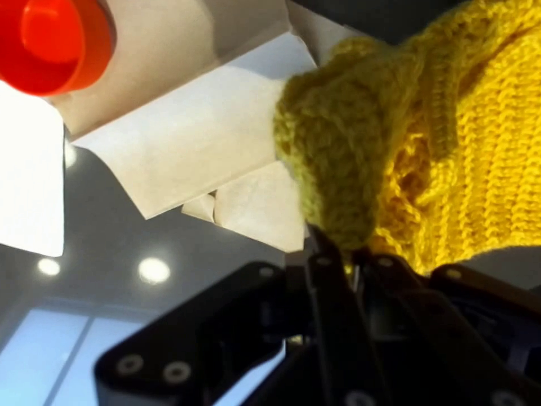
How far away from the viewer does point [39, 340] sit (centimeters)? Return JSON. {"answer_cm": 41.6}
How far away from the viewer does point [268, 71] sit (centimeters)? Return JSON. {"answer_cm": 25.1}
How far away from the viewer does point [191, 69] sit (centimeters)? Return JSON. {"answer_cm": 25.3}
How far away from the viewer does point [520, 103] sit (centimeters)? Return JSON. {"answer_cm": 22.3}
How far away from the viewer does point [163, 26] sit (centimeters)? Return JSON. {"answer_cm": 24.3}
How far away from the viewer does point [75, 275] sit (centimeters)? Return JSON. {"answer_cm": 36.3}
